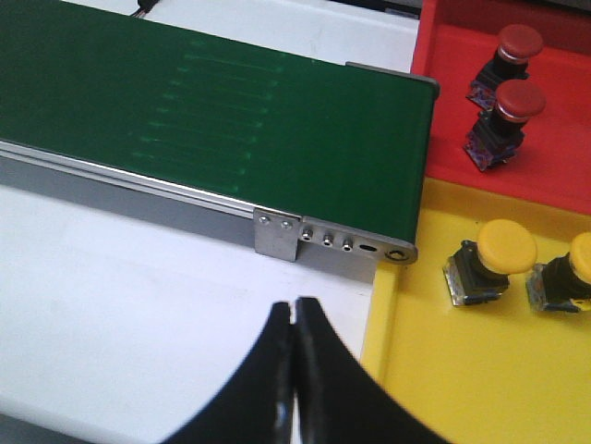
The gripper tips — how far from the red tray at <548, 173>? 38.1cm in a straight line.
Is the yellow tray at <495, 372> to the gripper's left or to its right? Right for the yellow tray at <495, 372>.
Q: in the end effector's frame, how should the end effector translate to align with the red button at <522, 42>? I'd say 19.0cm to the right and 6.9cm up.
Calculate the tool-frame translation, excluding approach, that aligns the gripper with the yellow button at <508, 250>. You'd move 13.3cm to the right and 5.4cm down.
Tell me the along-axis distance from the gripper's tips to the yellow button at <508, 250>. About 16.7cm.
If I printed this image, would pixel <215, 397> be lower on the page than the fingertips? Yes.
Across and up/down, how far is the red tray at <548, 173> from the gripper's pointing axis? Go 22.6cm to the right and 4.2cm down.
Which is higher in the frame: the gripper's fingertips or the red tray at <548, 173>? The red tray at <548, 173> is higher in the frame.
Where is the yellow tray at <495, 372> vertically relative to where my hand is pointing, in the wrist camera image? 14.9cm down.
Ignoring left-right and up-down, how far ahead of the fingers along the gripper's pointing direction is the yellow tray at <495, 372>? Roughly 16.7cm ahead of the tips.
